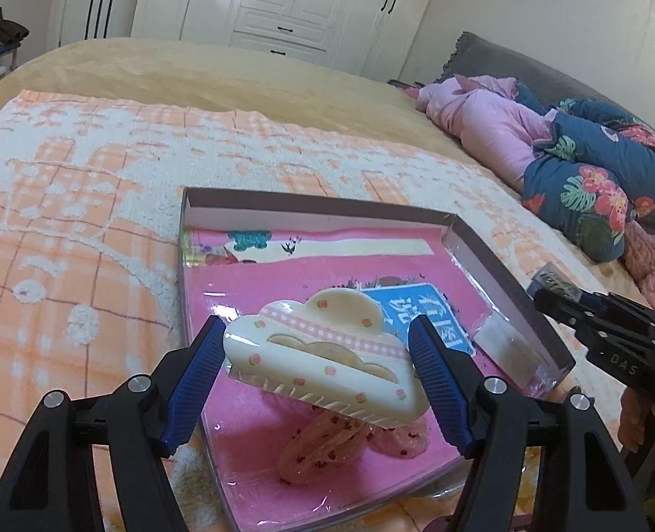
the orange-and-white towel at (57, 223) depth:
18.1 cm
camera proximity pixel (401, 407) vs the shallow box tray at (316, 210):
Pixel (401, 407)
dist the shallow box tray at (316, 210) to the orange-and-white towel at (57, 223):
22.5 cm
